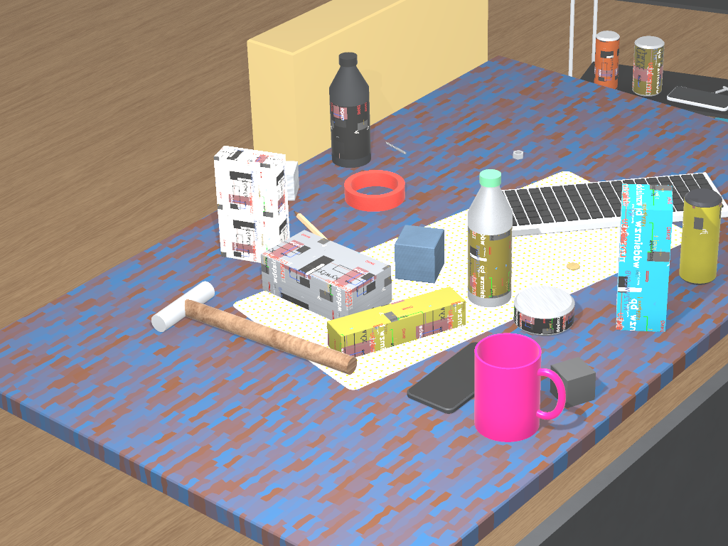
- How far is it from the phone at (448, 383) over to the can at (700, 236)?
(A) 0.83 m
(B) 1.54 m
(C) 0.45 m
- C
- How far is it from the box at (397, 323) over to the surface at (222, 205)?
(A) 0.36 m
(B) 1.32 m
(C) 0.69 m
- A
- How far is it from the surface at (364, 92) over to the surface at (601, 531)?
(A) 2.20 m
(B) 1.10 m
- B
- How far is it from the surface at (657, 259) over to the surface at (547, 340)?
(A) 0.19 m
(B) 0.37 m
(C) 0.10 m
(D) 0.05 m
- A
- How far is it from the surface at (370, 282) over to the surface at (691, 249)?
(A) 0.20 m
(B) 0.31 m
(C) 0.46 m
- C
